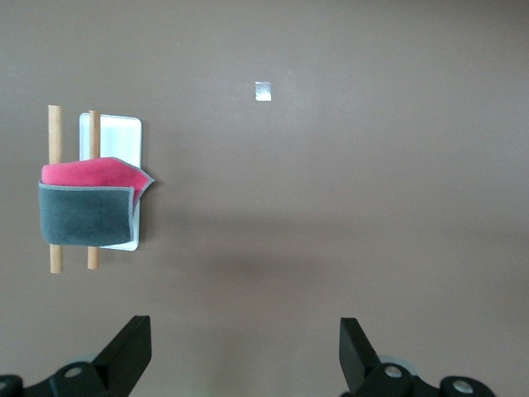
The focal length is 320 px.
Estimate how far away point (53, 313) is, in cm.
61.8
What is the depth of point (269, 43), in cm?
52.9
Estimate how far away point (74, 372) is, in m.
0.10
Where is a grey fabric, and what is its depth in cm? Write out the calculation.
Pixel: (92, 217)
Edges: (84, 245), (87, 187)
Span in the image = sqrt((87 - 84)^2 + (245 - 187)^2) = 58 px
Physical span: about 8.5 cm
Distance = focal length * physical span / span in the image = 320 * 8.5 / 58 = 46.9 cm
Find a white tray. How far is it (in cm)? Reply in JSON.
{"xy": [120, 131], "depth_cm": 55.5}
